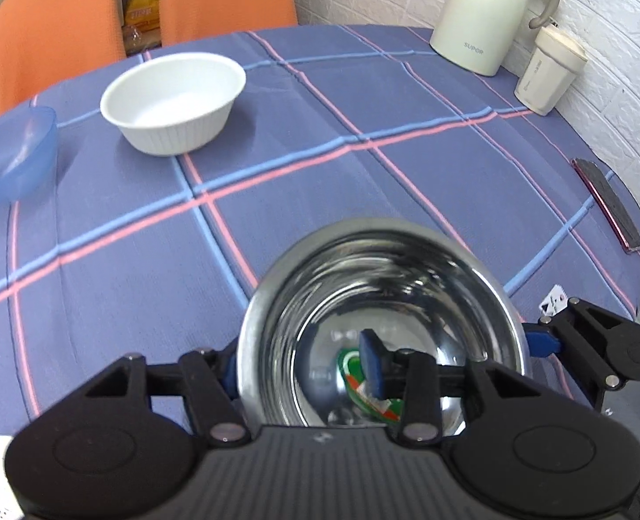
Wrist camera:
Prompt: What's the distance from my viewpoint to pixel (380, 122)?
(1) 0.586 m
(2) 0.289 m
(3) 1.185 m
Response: 2

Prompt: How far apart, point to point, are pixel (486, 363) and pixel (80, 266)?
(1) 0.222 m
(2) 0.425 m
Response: 1

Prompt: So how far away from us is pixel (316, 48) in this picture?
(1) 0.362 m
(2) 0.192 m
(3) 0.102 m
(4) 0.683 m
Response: 1

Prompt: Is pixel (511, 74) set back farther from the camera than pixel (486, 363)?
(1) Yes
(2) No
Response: 1

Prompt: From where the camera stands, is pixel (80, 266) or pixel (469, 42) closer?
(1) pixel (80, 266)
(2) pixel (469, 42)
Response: 1

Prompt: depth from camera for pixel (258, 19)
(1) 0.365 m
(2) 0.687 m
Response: 2

